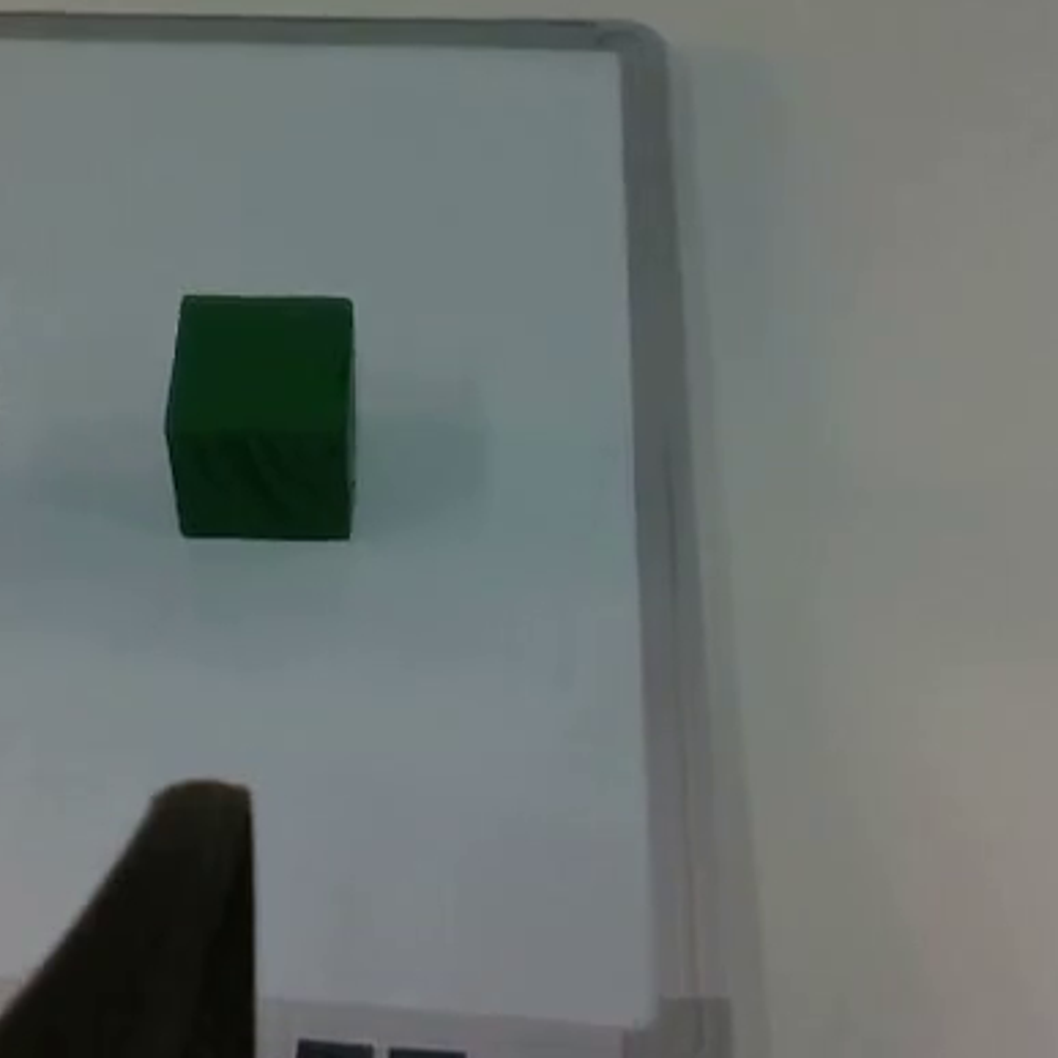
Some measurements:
(1) After mirroring the image left-to-right, is the green cube at x=258, y=422 on the left or right side?
Solution: right
(2) A hand reaching in from which edge of the photo is less likely to knock the green cube at x=258, y=422, left or right?
Solution: right
